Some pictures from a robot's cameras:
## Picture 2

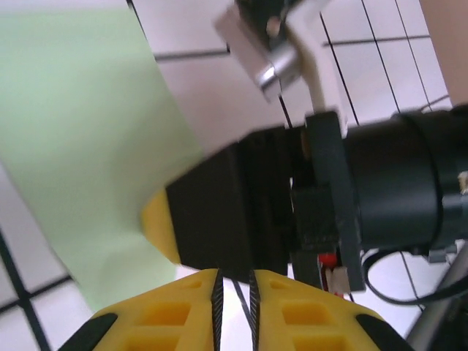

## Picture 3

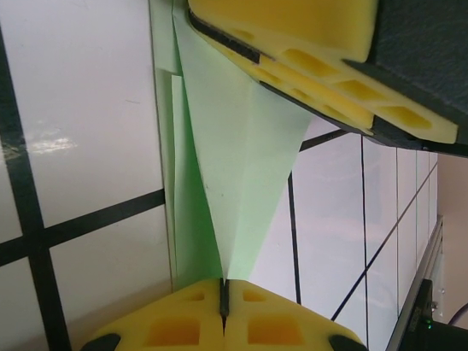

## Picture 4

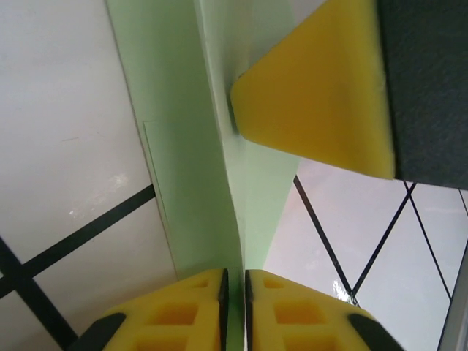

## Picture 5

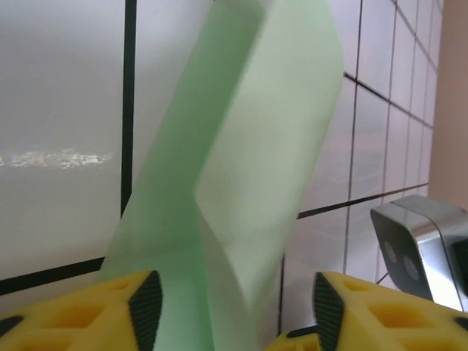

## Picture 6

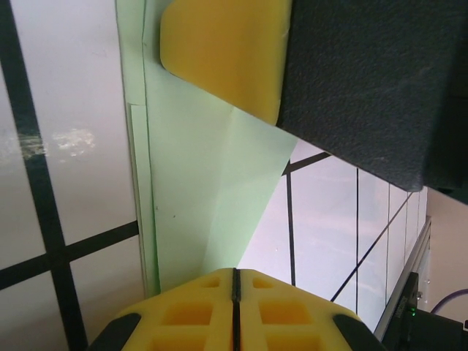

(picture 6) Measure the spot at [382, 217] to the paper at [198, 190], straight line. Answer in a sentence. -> The paper at [198, 190] lies at a distance from the spot at [382, 217] of about 24.7 centimeters.
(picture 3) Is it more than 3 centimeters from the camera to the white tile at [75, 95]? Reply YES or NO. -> YES
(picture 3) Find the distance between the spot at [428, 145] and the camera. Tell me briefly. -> The spot at [428, 145] sits 10.4 centimeters from the camera.
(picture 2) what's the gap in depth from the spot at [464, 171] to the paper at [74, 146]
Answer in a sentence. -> Along the optical axis, the paper at [74, 146] is offset behind the spot at [464, 171] by 4.5 centimeters.
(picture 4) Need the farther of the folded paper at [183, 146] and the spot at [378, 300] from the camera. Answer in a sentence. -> Of the folded paper at [183, 146] and the spot at [378, 300], the more distant from the viewpoint is the spot at [378, 300].
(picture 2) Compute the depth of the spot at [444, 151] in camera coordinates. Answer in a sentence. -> From the lens, the spot at [444, 151] is about 10.1 centimeters away.
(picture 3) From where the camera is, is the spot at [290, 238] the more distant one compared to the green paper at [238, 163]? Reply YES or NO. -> YES
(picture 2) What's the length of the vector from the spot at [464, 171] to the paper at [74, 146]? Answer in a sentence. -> Measured in 3D, the distance from the spot at [464, 171] to the paper at [74, 146] is 16.6 centimeters.
